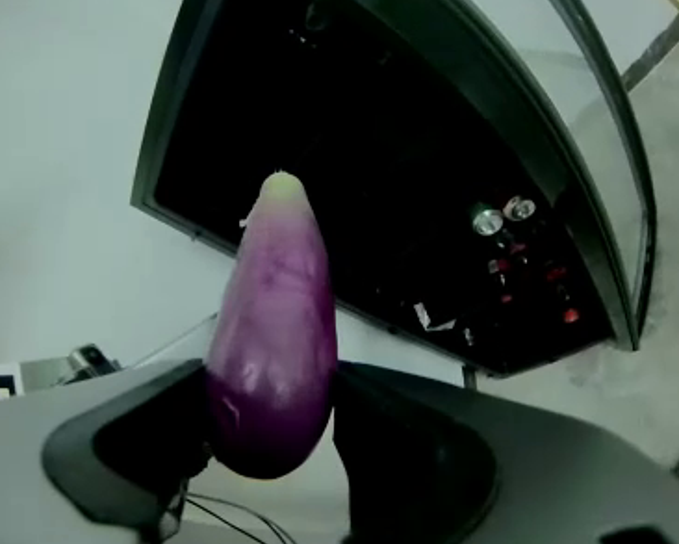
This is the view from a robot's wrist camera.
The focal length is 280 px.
The point at <494, 383> lies at roughly 0.861 meters from the camera.
The distance from the point at <206, 487> to the point at <21, 123> is 0.790 meters.
The depth of the point at <49, 292> is 0.286 meters.
Straight-line distance, the point at <147, 78> to the point at <457, 73>: 0.863 meters.
